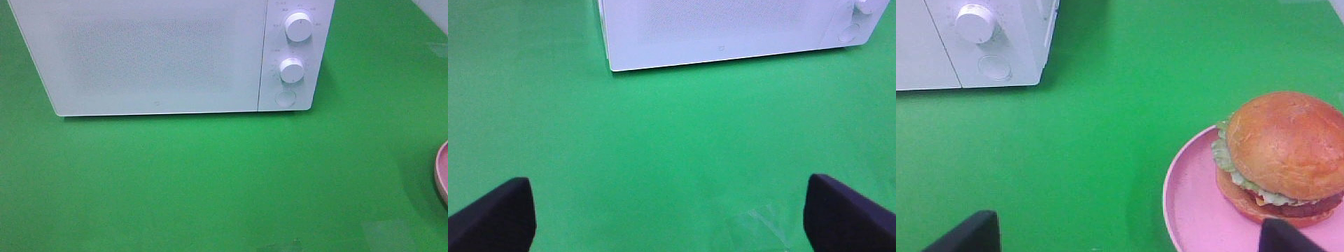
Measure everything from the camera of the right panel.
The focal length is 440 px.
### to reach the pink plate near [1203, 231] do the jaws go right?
Yes

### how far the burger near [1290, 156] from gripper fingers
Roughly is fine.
23 cm

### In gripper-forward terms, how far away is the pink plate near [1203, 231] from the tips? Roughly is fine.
23 cm

